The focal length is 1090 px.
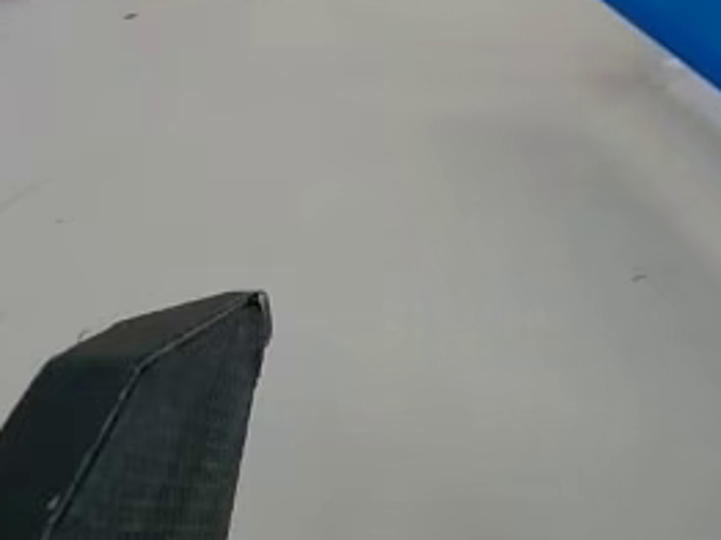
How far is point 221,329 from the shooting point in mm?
93

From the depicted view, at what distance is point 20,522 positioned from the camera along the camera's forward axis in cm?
6.6

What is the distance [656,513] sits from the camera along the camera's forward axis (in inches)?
5.98

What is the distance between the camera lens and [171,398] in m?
0.081

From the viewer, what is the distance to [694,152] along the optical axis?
0.761 ft

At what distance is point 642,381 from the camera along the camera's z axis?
0.176 meters

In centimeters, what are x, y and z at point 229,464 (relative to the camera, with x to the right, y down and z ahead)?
(-1.0, 1.6, 9.4)

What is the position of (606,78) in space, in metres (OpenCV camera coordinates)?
(0.061, -0.048, 0.267)

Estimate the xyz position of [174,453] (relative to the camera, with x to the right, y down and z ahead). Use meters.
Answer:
(-0.013, 0.013, 0.081)

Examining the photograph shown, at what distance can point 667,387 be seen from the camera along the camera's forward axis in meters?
0.174

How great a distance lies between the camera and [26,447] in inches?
2.79

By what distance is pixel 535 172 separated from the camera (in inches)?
9.40
